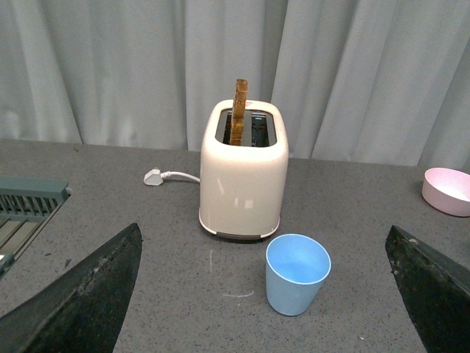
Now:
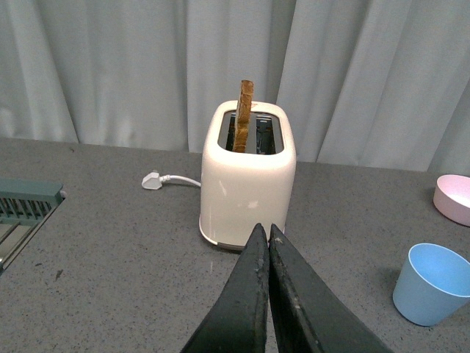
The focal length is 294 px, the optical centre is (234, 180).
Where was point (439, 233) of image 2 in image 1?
[427, 222]
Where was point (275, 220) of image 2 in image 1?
[270, 210]
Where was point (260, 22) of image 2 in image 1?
[254, 25]
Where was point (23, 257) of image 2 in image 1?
[34, 248]
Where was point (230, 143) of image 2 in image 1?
[227, 140]
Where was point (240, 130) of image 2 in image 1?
[236, 125]
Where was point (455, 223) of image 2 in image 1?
[442, 213]
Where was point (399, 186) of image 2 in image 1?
[389, 180]
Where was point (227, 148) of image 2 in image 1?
[224, 142]
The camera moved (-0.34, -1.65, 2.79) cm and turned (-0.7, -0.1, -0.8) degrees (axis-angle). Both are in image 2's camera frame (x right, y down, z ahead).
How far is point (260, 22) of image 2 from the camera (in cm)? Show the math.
In image 1: (254, 25)
Lens distortion: small
Without the rotation = (254, 25) rotated by (0.7, 0.1, 0.8) degrees = (257, 21)
Disparity in x = 257 - 260 = -3 px, too small to triangulate
Estimated depth ≈ 52.4 cm
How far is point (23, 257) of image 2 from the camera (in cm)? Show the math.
In image 1: (34, 248)
Lens distortion: small
Without the rotation = (34, 248) rotated by (0.7, 0.1, 0.8) degrees = (34, 241)
Disparity in y = 241 - 257 = -16 px
Pixels from centre = 241 - 180 = 61 px
Depth = (focal length × move down - pixels from centre × move ahead) / disparity = (294 × (-1.65) - 61 × 2.79) / (-16) = (-485.1 - 170.19) / (-16) = -655.29 / (-16) = 41.0 cm
